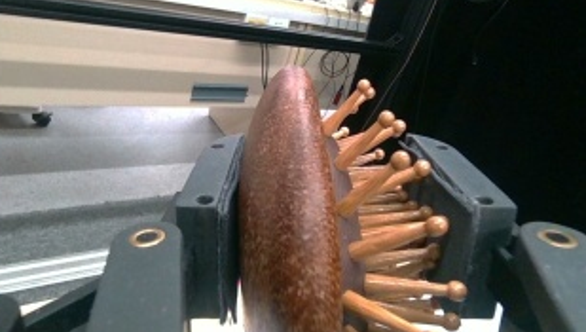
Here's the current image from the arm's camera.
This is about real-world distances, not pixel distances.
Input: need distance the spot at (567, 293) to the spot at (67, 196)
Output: 59.4 in.
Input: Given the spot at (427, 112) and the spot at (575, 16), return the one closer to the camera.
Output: The spot at (575, 16).
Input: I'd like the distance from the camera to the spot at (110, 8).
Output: 32.3 in.
